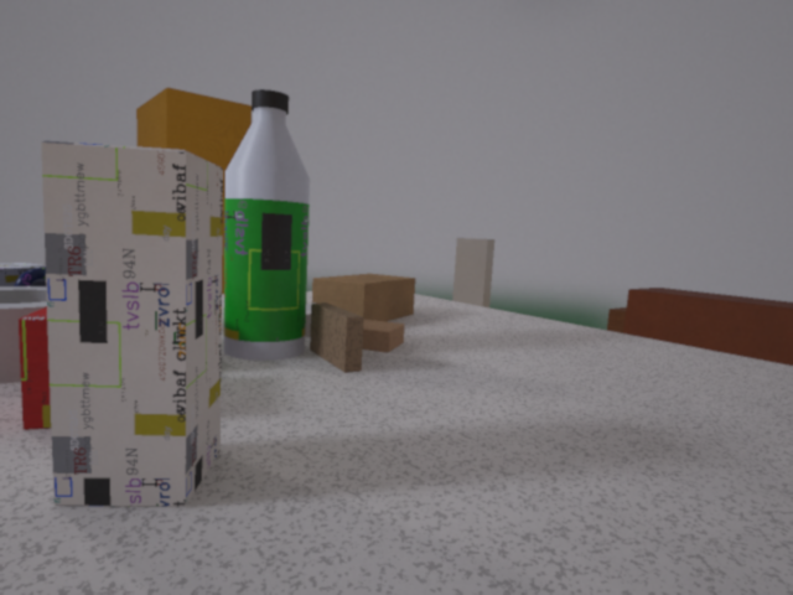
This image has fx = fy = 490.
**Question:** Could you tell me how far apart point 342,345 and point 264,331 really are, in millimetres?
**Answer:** 68 millimetres.

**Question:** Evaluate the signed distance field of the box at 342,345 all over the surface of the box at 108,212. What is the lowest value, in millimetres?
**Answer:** 149 millimetres.

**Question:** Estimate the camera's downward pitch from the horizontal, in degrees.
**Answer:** 7 deg.

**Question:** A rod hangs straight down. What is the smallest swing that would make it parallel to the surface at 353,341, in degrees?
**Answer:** 0 deg.

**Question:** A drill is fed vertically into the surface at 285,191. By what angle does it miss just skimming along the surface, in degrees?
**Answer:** 0 deg.

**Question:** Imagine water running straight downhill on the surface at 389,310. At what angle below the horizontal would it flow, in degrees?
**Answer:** 90 deg.

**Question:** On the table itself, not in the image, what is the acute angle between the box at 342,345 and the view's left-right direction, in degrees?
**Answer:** 60 deg.

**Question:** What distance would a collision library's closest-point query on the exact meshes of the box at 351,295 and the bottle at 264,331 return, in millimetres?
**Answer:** 113 millimetres.

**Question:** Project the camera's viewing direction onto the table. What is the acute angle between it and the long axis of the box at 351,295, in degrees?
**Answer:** 28 deg.

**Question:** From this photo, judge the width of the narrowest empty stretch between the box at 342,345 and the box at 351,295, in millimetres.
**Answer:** 115 millimetres.

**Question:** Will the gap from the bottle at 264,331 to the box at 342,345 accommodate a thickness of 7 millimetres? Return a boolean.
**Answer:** False

